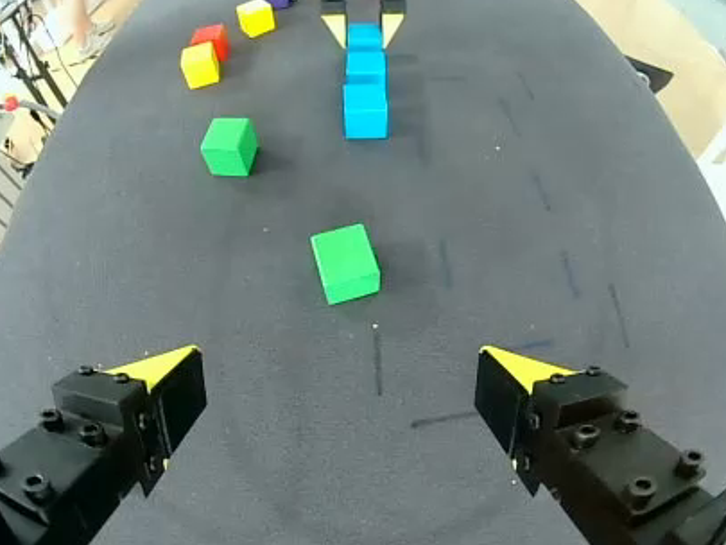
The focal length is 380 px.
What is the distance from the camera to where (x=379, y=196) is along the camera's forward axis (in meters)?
0.248

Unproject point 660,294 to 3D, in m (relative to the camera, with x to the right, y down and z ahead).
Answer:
(0.215, 0.025, 0.213)

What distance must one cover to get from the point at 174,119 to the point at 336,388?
26.1 cm

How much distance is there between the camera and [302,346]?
20.8 centimetres

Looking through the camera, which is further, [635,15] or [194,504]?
[635,15]

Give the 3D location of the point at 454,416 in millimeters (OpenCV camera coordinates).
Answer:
(49, 79, 191)

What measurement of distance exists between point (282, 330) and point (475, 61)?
296mm

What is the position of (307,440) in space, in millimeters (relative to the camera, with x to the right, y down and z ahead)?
(-29, 90, 187)

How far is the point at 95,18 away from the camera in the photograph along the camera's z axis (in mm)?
1859

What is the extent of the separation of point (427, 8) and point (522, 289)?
34.3 centimetres

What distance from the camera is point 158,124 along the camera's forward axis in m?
0.282

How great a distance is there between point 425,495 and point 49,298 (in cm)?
28.6

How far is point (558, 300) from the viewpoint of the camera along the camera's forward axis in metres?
0.216

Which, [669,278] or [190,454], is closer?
[190,454]

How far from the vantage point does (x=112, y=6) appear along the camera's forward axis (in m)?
1.923

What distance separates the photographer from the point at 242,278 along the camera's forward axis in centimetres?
22.5

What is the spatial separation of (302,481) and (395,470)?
48 mm

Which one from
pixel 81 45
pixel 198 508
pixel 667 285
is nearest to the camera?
pixel 198 508

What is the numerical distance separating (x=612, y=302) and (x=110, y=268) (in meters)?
0.344

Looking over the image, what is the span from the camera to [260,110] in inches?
11.20

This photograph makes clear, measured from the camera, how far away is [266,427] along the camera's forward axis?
189 mm

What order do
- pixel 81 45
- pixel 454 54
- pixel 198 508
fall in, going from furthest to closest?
pixel 81 45 > pixel 454 54 > pixel 198 508

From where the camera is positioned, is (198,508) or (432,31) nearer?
(198,508)
